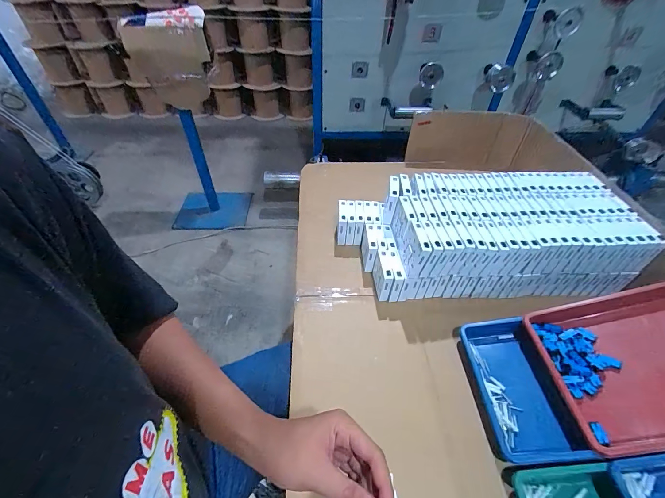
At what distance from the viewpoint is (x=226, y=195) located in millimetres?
2222

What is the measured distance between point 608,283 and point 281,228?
1.603 metres

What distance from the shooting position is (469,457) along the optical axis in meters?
0.507

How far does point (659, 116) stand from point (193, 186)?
9.697 ft

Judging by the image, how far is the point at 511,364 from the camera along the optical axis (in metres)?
0.593

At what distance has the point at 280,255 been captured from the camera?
70.89 inches

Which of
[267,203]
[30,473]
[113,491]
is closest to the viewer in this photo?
[30,473]

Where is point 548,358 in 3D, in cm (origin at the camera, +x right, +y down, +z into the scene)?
(39.8, 20.1, 56.3)

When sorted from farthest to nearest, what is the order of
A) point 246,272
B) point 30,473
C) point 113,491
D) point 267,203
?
1. point 267,203
2. point 246,272
3. point 113,491
4. point 30,473

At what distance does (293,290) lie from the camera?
1.607m

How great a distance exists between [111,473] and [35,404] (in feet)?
0.253

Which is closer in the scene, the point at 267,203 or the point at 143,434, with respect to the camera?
the point at 143,434

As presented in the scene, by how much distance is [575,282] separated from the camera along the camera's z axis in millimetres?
687

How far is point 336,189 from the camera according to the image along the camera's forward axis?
3.720 ft

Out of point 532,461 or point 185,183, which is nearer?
point 532,461

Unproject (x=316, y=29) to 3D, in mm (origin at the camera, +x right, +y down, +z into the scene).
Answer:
(-92, -1246, 1731)

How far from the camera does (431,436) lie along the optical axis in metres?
0.538

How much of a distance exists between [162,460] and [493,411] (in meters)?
0.520

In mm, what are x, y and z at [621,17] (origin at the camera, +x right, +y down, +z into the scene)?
(1375, -1104, 1451)

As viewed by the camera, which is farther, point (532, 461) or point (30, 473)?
point (532, 461)

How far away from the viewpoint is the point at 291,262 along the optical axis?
68.29 inches

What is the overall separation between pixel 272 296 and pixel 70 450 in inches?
55.81

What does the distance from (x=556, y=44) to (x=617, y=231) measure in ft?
5.017
